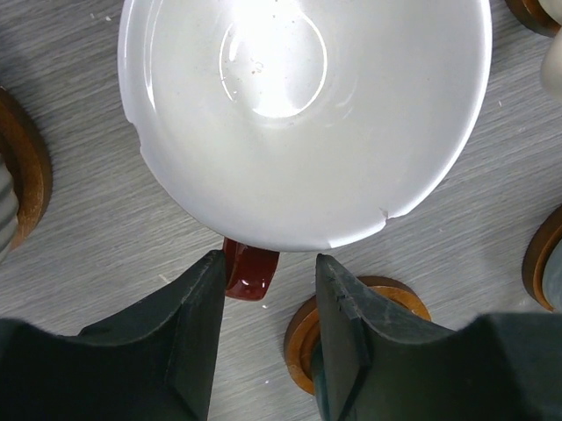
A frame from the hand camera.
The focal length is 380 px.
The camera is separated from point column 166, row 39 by 103 mm.
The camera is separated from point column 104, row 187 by 202 mm.
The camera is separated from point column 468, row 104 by 120 mm.
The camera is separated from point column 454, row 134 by 124 mm.
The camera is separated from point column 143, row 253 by 223 mm.
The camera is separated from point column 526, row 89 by 223 mm.
